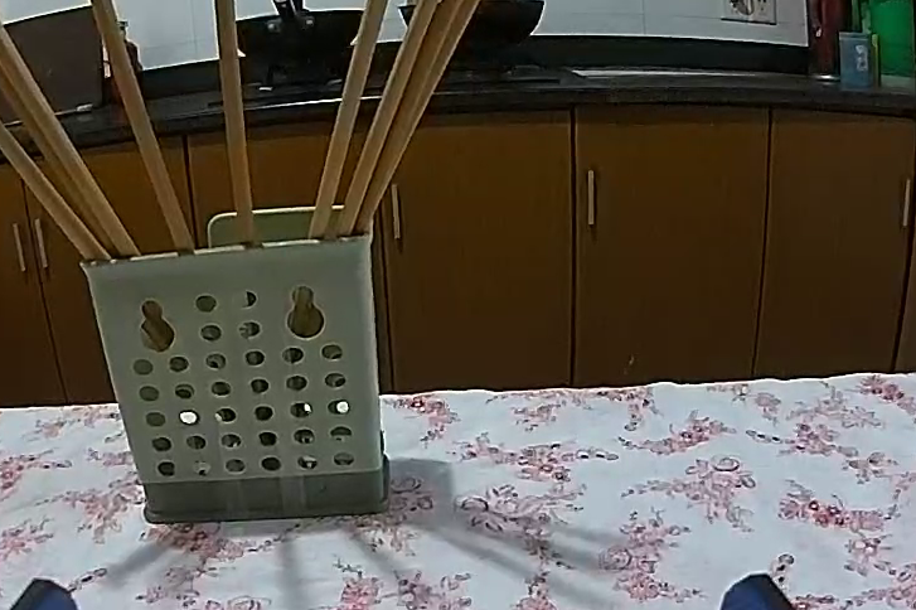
Q: Is the basket at (242, 356) too wide to fit between gripper fingers that open to 7 centimeters? Answer yes or no.
A: yes
Q: Tell me: right or left, which way does the outermost chopstick at (39, 185) have to move to be centred across the width of the photo?
A: right
Q: To reach the basket at (242, 356), does the outermost chopstick at (39, 185) need to go left or right, judging by the image?
A: right
Q: In this photo, which way must the outermost chopstick at (39, 185) travel vertically to reach the basket at (242, 356): up or down?
A: down
